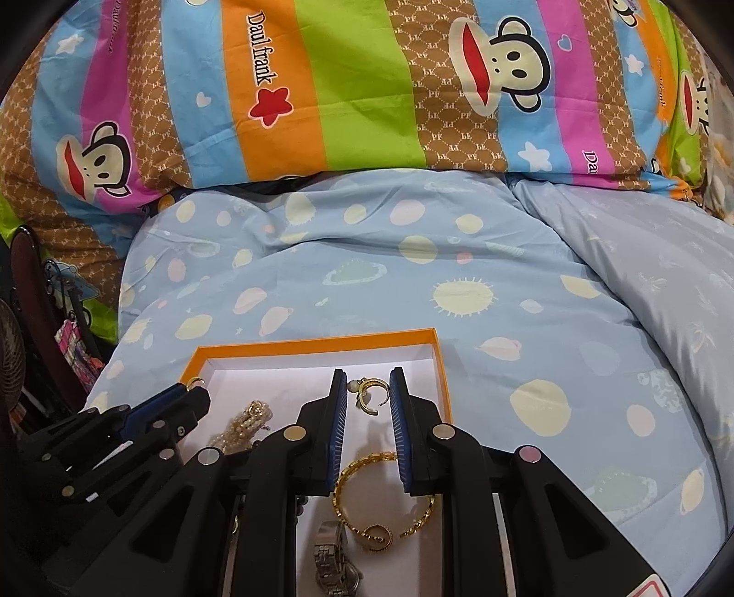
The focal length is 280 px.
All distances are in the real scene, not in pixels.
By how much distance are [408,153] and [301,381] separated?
0.36 meters

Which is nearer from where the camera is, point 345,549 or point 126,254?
point 345,549

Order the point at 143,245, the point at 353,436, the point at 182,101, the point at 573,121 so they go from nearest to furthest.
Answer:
the point at 353,436
the point at 182,101
the point at 573,121
the point at 143,245

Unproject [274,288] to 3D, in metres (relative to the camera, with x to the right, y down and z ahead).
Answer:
(-0.112, -0.025, 0.328)

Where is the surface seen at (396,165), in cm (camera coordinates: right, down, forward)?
(4.2, -21.9, 39.5)

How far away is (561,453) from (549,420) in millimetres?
26

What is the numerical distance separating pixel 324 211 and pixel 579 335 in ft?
1.18

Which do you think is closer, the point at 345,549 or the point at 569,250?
the point at 345,549

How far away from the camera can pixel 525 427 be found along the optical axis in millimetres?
156

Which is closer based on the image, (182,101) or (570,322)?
(570,322)

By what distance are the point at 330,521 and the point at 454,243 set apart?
0.972ft

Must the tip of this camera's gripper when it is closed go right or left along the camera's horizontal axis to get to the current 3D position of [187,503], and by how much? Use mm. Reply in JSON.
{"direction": "left", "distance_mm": 46}

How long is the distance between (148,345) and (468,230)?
1.419 ft

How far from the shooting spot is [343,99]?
34.7 centimetres

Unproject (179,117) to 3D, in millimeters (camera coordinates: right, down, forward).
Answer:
(-331, -336, 331)

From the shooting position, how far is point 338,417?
0.09 metres

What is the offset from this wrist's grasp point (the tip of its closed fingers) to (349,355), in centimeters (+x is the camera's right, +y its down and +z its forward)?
(-1.6, -0.1, 8.6)

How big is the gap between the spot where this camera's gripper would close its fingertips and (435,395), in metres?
0.08

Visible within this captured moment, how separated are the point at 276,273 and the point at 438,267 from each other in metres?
0.19

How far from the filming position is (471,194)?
35.4cm

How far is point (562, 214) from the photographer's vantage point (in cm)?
32.0

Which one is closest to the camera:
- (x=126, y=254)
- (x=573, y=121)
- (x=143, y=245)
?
(x=573, y=121)

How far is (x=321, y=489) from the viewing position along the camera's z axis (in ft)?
0.21

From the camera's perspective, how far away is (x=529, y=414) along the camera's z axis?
16.2 cm

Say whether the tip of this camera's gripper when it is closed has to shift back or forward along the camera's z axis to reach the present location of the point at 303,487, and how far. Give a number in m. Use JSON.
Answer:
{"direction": "back", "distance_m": 0.066}

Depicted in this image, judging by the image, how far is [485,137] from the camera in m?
0.39

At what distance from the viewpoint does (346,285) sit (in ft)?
1.04
